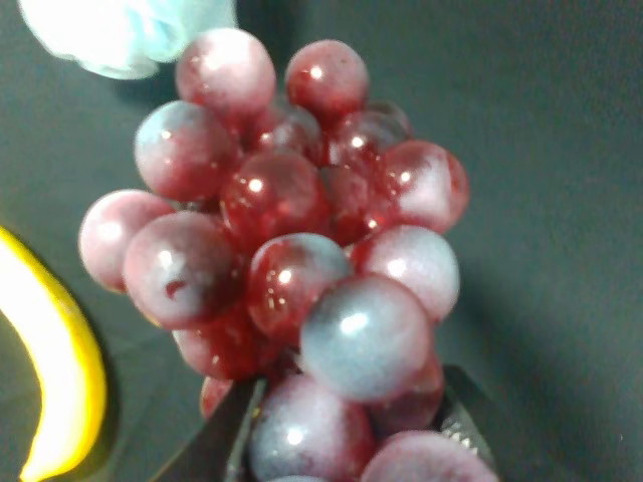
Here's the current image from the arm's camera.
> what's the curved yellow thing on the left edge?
A banana
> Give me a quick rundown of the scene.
A bunch of shiny red grapes fills the middle of the view, with the gripper at the bottom edge. A yellow banana is partly visible on the left and a pale, ruffled puff is at the top left. Everything is against a dark surface.
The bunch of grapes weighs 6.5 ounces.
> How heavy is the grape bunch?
6.5 ounces
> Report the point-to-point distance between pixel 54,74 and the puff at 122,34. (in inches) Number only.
5.4
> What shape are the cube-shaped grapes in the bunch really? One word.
Round
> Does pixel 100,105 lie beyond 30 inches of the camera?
no
